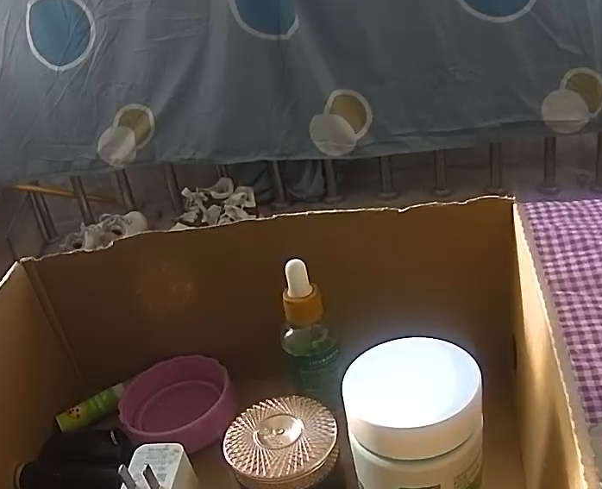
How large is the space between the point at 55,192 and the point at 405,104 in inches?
38.47

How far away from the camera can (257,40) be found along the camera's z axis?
1.453 metres

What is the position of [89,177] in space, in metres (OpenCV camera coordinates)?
(-0.583, -0.205, 1.726)

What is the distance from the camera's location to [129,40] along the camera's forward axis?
1487mm

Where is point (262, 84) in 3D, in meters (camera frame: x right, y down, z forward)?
(-0.094, -0.385, 1.506)

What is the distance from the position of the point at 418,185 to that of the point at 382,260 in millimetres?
1336

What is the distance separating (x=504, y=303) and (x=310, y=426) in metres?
0.127

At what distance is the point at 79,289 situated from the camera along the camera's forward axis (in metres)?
0.376

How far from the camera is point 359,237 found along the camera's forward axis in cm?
33.4

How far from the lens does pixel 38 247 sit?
173.2 cm

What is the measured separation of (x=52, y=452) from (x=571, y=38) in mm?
1397

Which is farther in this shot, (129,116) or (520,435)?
(129,116)

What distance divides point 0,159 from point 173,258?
59.45 inches

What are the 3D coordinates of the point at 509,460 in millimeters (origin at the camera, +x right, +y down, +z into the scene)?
(104, 105, 296)

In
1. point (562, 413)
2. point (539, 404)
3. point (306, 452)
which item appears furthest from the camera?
point (306, 452)

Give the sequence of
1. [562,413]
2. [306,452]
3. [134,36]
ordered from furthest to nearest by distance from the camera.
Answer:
[134,36]
[306,452]
[562,413]

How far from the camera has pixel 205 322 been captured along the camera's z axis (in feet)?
1.224

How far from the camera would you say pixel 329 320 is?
14.08 inches

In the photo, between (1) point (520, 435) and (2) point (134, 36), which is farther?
(2) point (134, 36)

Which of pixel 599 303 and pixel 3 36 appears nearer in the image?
pixel 599 303

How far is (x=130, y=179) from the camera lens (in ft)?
5.655

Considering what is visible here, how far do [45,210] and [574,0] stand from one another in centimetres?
148.6

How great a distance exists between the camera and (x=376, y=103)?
150.1cm
